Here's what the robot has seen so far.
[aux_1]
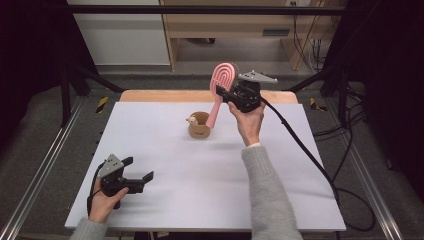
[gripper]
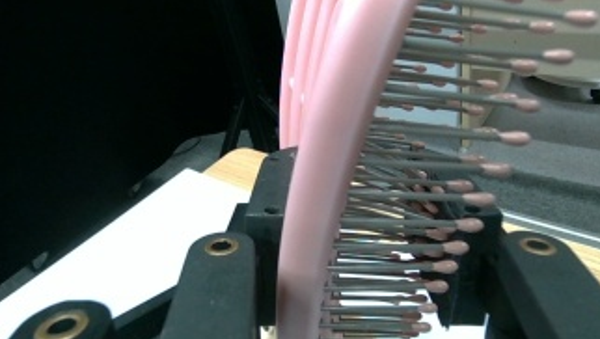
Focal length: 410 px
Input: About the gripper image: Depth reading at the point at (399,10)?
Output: 5 cm
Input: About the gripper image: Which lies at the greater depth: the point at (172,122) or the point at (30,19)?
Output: The point at (172,122)
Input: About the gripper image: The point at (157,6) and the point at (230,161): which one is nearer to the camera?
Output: The point at (230,161)
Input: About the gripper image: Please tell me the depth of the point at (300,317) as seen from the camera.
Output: 7 cm
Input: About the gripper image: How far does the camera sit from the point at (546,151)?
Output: 143 cm
